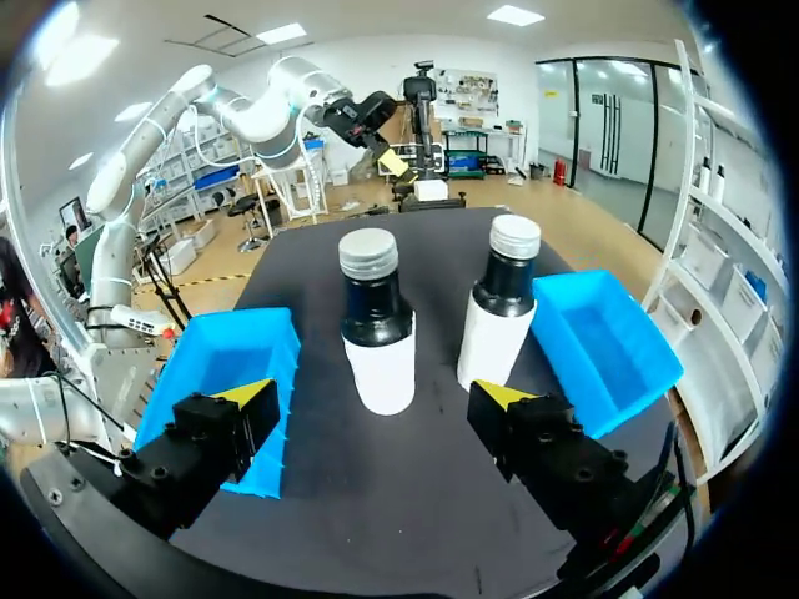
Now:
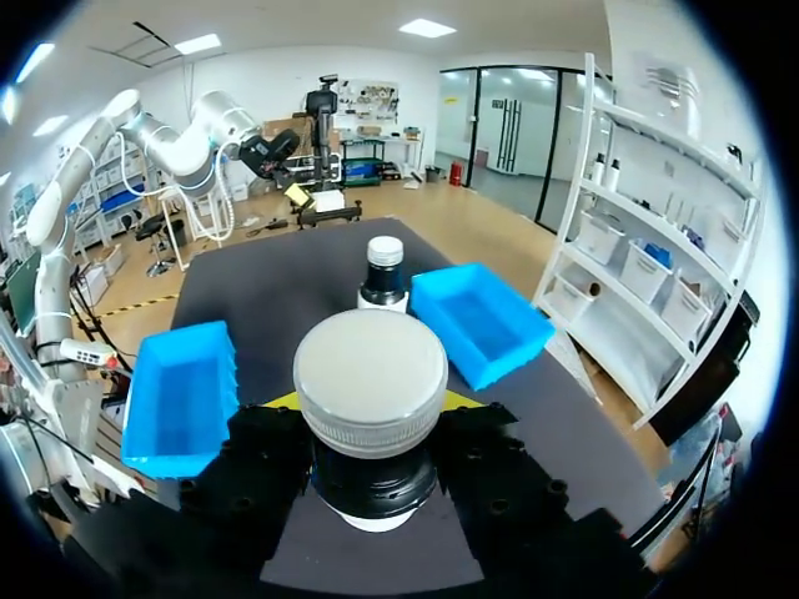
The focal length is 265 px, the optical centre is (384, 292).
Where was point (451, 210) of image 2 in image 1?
[556, 211]
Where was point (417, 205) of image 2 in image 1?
[523, 202]
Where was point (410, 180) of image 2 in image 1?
[514, 175]
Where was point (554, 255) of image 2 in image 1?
[661, 271]
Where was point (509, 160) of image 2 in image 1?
[613, 161]
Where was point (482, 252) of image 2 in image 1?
[586, 259]
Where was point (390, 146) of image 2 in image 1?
[493, 139]
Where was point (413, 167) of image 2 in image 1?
[517, 163]
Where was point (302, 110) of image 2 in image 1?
[401, 97]
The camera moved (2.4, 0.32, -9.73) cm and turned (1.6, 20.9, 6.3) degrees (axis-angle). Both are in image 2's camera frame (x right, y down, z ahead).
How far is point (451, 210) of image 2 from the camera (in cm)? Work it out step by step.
Match in image 1: (556, 211)
Lens distortion: too large to triangulate
Depth ≈ 322.3 cm
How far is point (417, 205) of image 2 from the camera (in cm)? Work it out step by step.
Match in image 1: (523, 202)
Lens distortion: too large to triangulate
Depth ≈ 326.2 cm
